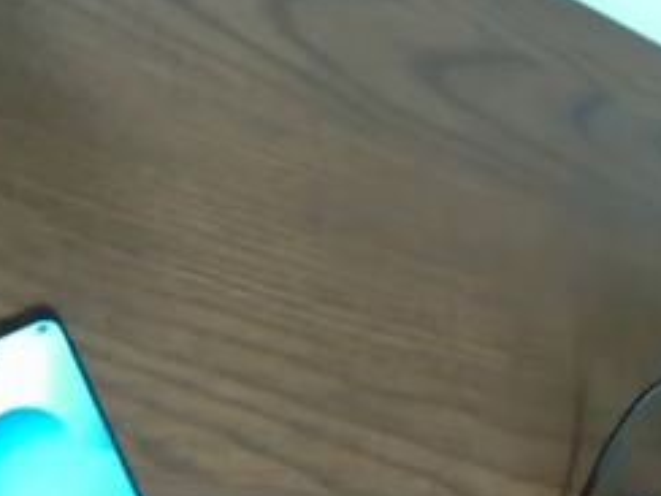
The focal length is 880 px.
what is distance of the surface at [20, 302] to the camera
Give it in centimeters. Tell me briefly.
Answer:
From where the picture was taken, the surface at [20, 302] is about 33.7 centimeters away.
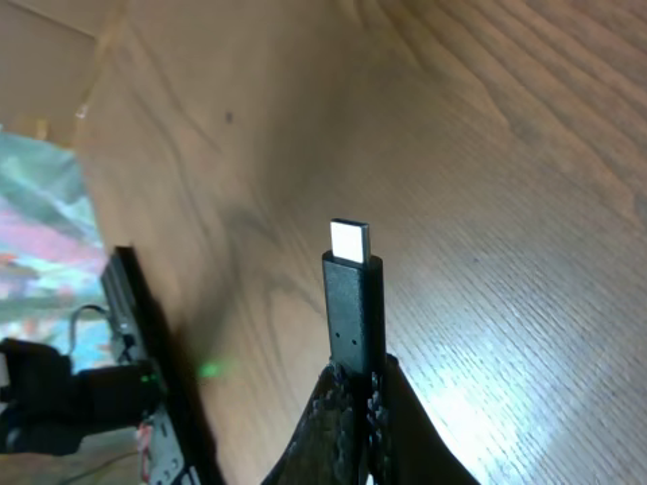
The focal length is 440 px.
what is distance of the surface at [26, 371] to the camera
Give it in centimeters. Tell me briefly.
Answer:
From where the picture was taken, the surface at [26, 371] is about 37.3 centimeters away.
